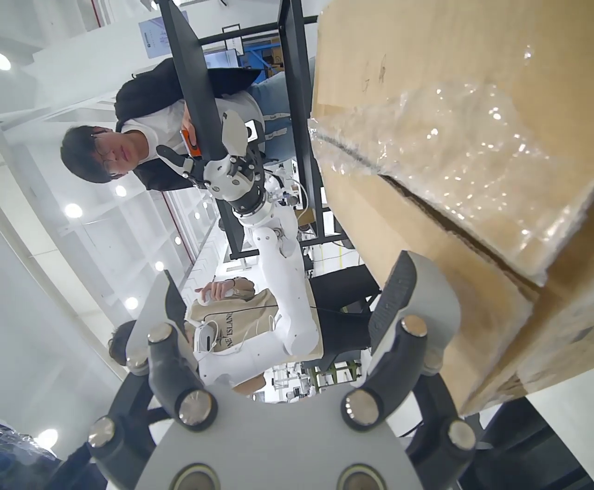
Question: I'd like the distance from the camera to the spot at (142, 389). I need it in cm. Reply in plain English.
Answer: It's 7.4 cm away.

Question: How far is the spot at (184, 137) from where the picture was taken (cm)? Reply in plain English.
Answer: About 60.4 cm.

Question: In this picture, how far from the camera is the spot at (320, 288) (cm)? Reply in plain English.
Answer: I'd say 95.4 cm.

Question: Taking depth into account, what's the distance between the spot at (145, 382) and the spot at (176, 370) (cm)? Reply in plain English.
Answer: 1.8 cm or so.

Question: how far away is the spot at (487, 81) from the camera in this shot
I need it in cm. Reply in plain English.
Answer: It's roughly 6.4 cm from the lens.

